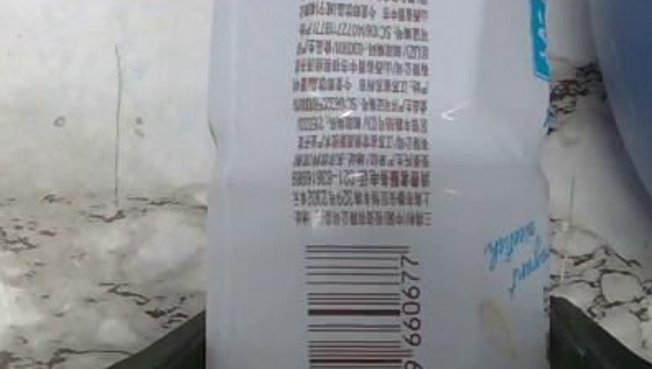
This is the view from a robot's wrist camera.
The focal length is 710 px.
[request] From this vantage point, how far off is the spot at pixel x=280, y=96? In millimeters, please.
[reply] 107 mm
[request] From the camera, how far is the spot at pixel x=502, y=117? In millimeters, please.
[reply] 109 mm
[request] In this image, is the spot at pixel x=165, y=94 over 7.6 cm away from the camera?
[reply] yes
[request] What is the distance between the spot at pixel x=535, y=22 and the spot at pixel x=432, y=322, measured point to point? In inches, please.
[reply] 2 in
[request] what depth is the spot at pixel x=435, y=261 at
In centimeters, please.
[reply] 10 cm
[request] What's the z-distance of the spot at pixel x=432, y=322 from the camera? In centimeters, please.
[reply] 10 cm
